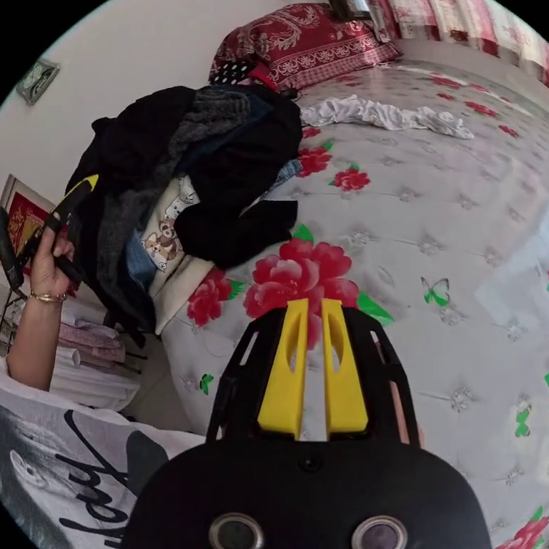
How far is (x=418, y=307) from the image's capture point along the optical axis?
0.22 metres

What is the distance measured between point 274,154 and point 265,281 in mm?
306

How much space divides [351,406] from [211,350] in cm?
33.8

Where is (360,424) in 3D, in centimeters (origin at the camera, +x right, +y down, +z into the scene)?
(2.6, 4.7, 4.7)

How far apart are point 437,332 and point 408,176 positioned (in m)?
0.31

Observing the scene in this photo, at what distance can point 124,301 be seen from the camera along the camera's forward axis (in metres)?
0.41

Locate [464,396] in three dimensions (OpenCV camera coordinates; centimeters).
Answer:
(23.4, 14.3, 14.3)

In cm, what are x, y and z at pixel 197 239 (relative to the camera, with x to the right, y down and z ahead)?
(-15.0, -7.1, 38.2)

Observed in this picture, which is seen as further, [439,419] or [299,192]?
[299,192]

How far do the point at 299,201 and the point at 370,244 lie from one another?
188 mm

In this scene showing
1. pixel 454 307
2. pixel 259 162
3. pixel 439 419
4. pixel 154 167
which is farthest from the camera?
pixel 259 162

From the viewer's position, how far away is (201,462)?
0.04 metres

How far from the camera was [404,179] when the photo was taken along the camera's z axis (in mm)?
330

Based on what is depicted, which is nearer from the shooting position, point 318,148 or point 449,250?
point 449,250

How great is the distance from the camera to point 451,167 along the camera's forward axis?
11.56 inches

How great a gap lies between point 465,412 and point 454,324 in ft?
0.39

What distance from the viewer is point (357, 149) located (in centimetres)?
42.9

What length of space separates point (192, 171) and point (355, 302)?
43.1 cm

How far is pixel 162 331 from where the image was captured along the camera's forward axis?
44.2 cm

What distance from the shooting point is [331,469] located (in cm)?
3.3

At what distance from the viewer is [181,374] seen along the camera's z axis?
1.165 ft

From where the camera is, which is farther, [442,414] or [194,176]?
[194,176]

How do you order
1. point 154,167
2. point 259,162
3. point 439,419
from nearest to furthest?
point 439,419
point 154,167
point 259,162
